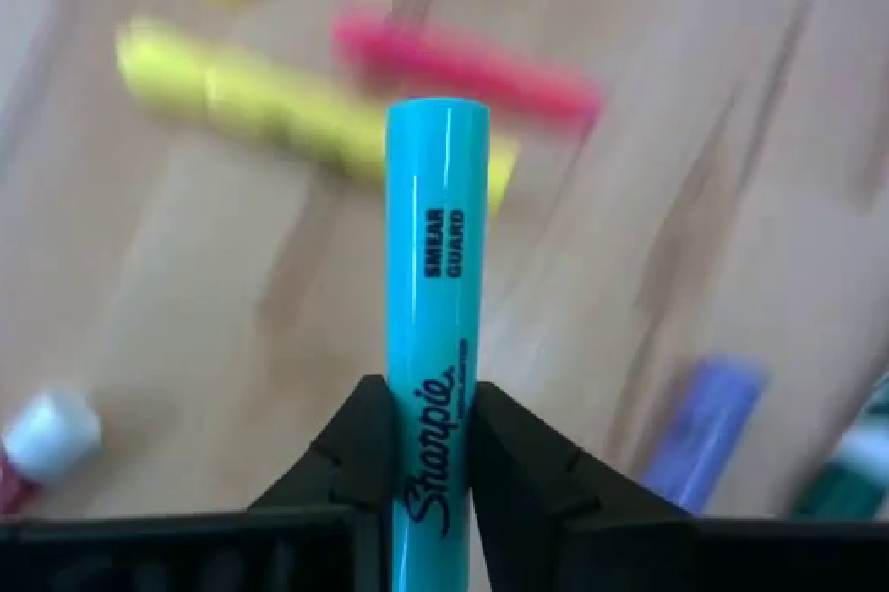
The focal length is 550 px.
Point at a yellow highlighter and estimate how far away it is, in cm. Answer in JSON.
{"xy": [196, 78], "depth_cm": 15.7}
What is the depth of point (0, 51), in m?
0.170
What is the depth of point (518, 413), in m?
0.089
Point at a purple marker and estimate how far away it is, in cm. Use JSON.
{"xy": [729, 379], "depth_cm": 15.7}
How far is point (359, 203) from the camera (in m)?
0.171
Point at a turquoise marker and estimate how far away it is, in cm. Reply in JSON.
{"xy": [436, 127], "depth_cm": 8.8}
